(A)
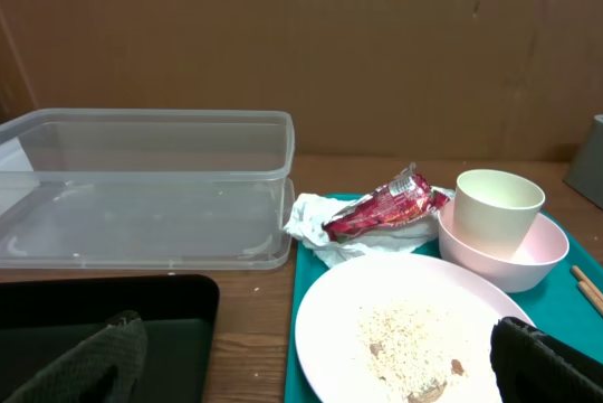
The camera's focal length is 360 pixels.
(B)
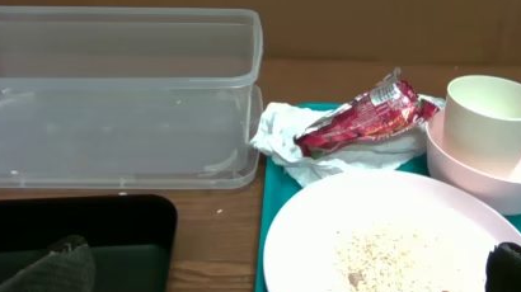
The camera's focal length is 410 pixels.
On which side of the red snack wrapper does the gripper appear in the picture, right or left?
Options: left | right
left
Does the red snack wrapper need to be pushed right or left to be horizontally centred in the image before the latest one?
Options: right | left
left
